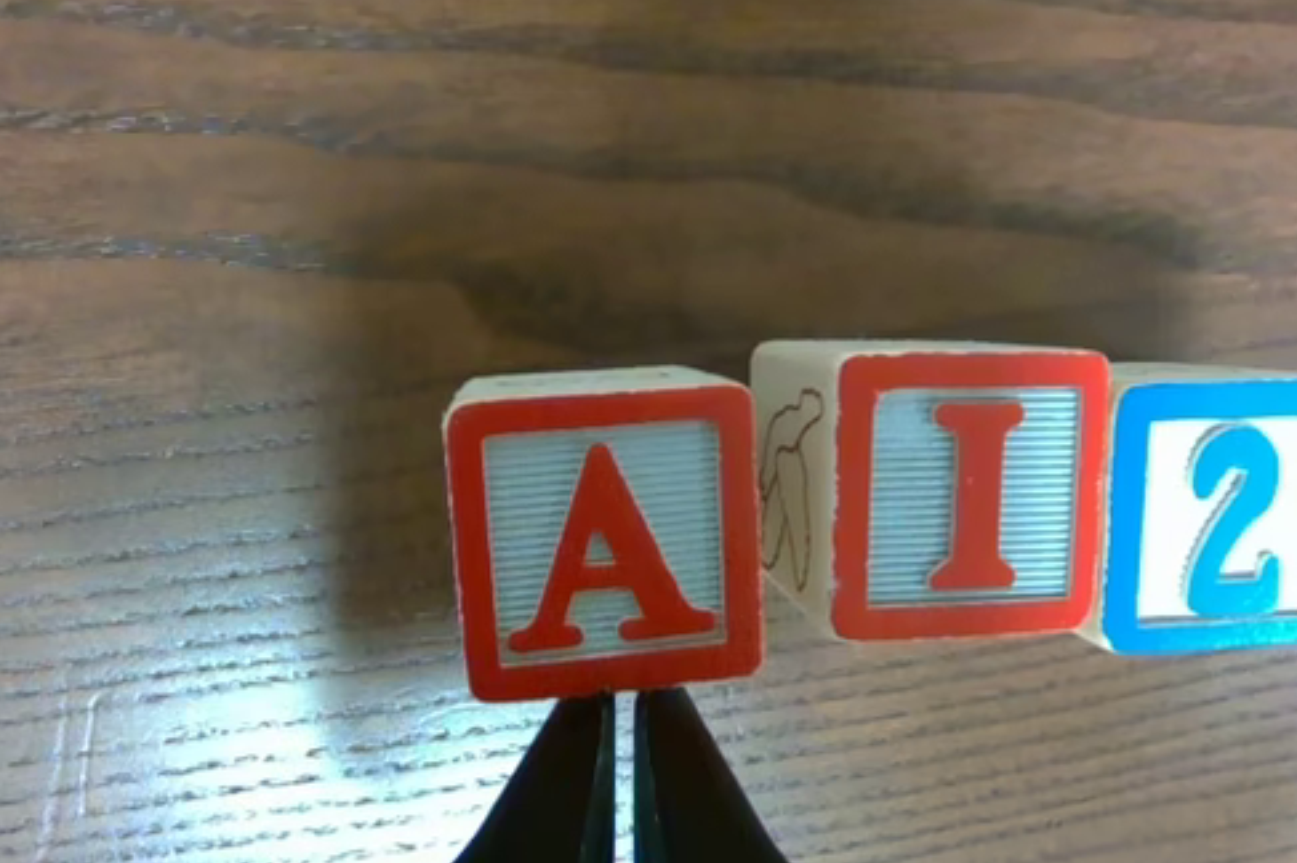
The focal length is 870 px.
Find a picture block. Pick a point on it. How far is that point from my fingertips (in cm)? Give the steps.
Where the fingertips would meet: at (608, 723), depth ≈ 9.5 cm
Picture block: at (1237, 438), depth ≈ 9.0 cm
Forward = object depth − fingertip depth = 9.0 − 9.5 = -0.5 cm
Right of the fingertips ≈ 6.6 cm
Down from the fingertips ≈ -3.1 cm
Distance = √(forward² + right² + down²) = √((-0.5)² + 6.6² + (-3.1)²) = 7.3 cm
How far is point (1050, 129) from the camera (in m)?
0.116
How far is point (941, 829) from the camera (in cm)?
12.6
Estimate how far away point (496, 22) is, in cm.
10.5
